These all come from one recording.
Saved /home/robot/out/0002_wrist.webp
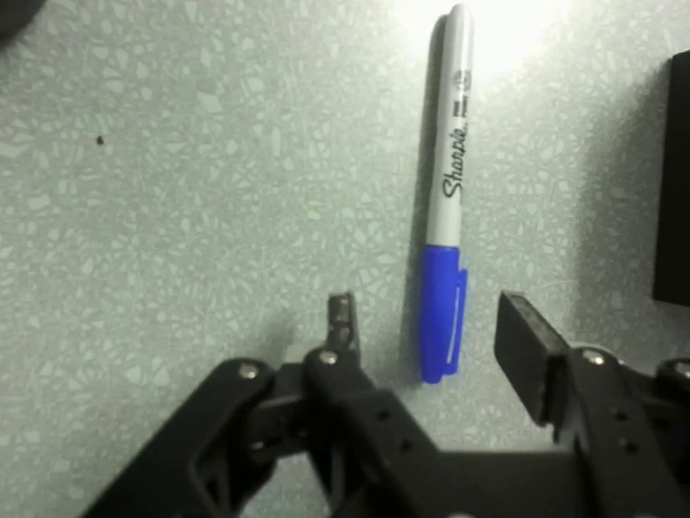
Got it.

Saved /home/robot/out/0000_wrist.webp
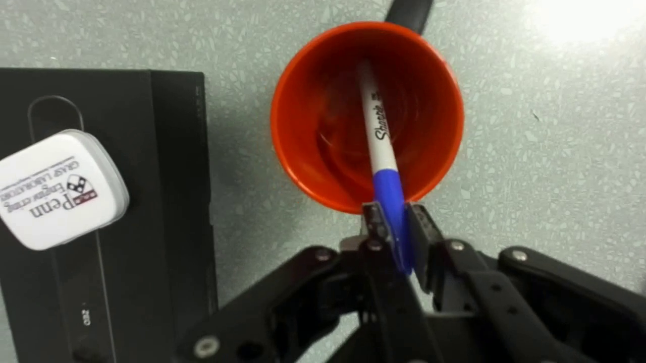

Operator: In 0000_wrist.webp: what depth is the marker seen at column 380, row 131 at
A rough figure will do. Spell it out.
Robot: Nineteen centimetres
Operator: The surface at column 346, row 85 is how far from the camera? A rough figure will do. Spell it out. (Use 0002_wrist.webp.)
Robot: Eighteen centimetres
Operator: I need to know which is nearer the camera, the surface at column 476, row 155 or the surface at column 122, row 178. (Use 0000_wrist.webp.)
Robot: The surface at column 122, row 178
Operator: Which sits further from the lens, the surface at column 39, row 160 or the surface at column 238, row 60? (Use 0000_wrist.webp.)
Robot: The surface at column 238, row 60
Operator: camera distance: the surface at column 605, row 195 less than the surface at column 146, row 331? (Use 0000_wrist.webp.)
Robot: No
